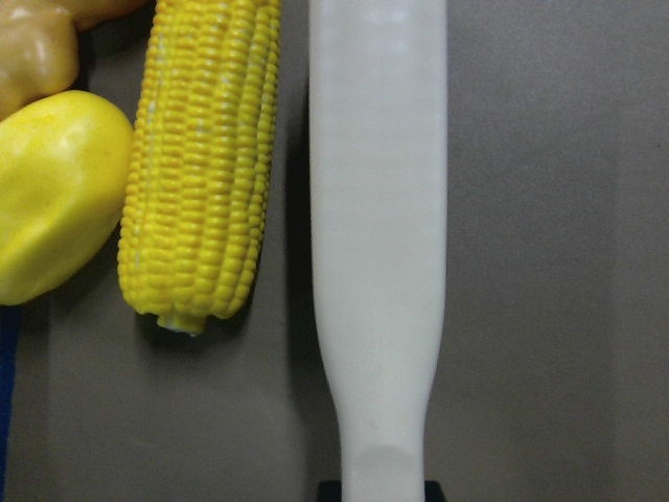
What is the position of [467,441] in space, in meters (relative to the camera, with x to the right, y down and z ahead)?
(0.054, 0.079, 0.197)

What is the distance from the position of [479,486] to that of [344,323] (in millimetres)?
134

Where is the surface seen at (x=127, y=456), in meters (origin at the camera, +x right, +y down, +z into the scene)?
(-0.094, 0.094, 0.218)

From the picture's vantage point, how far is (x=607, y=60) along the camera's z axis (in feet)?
0.617

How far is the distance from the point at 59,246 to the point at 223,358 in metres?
0.079

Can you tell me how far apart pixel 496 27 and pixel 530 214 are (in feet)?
0.250

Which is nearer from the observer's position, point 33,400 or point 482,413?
point 482,413

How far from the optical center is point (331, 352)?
108mm

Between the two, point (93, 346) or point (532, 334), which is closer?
point (532, 334)

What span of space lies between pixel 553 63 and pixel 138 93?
17.4 centimetres

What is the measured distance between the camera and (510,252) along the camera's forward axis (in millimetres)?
194

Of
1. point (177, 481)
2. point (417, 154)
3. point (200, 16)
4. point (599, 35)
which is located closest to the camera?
point (417, 154)

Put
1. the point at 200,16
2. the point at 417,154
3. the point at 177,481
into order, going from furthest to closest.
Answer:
1. the point at 177,481
2. the point at 200,16
3. the point at 417,154

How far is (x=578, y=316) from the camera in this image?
0.191m

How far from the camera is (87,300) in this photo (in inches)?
8.63

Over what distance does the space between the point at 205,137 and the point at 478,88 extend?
0.360 ft

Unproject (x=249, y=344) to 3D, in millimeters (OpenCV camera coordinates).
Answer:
(-38, 41, 210)

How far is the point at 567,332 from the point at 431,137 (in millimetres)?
126

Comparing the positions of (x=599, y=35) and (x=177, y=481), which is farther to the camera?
(x=177, y=481)

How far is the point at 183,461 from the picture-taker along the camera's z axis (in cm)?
21.5

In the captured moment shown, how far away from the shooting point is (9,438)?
0.739 ft

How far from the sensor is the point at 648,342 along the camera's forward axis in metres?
0.188

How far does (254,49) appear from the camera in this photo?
0.551 feet
